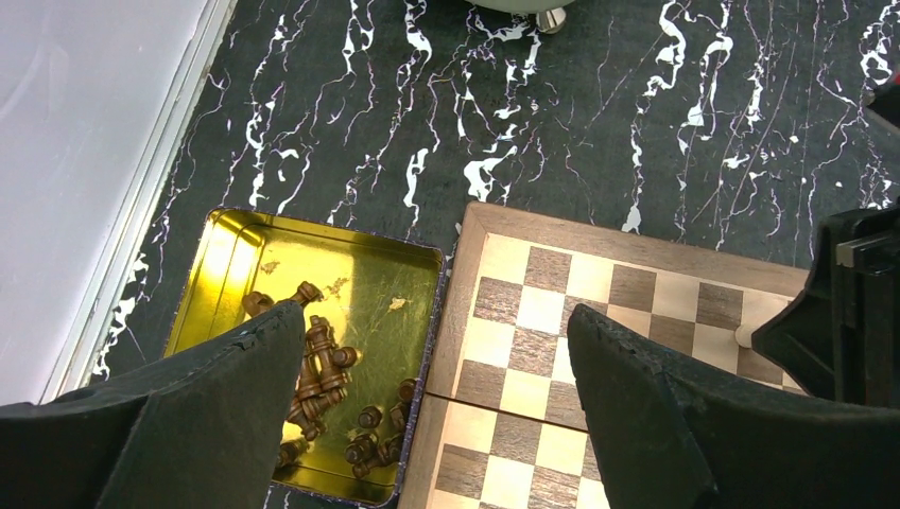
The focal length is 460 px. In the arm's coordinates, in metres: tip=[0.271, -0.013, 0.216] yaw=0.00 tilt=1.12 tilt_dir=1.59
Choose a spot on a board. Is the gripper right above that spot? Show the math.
Board: pixel (541, 264)
Going straight down, the gripper lands at: (444, 345)
Gap right in the picture ≈ 0.070 m
Gap up in the picture ≈ 0.057 m
Picture right, in the arm's axes = (cos(yaw), sin(yaw)) = (cos(0.00), sin(0.00)) = (1.000, 0.000)
Picture up, in the arm's axes = (-sin(yaw), cos(yaw)) = (0.000, 1.000)
Move = gap right × picture right + gap up × picture up = 0.070 × (1.000, 0.000) + 0.057 × (0.000, 1.000) = (0.070, 0.057) m
Target = tip + move = (0.271, -0.013) + (0.070, 0.057) = (0.341, 0.044) m
Length of the move = √(0.070² + 0.057²) = 0.090 m
Lined up (within 0.02 m)? 0.090 ≥ 0.02, so no
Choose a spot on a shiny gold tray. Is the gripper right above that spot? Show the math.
Shiny gold tray: pixel (263, 251)
Going straight down, the gripper lands at: (444, 345)
Gap right in the picture ≈ -0.145 m
Gap up in the picture ≈ 0.074 m
Picture right, in the arm's axes = (cos(yaw), sin(yaw)) = (cos(0.00), sin(0.00)) = (1.000, 0.000)
Picture up, in the arm's axes = (-sin(yaw), cos(yaw)) = (0.000, 1.000)
Move = gap right × picture right + gap up × picture up = -0.145 × (1.000, 0.000) + 0.074 × (0.000, 1.000) = (-0.145, 0.074) m
Target = tip + move = (0.271, -0.013) + (-0.145, 0.074) = (0.126, 0.061) m
Length of the move = √((-0.145)² + 0.074²) = 0.163 m
Lined up (within 0.02 m)? 0.163 ≥ 0.02, so no
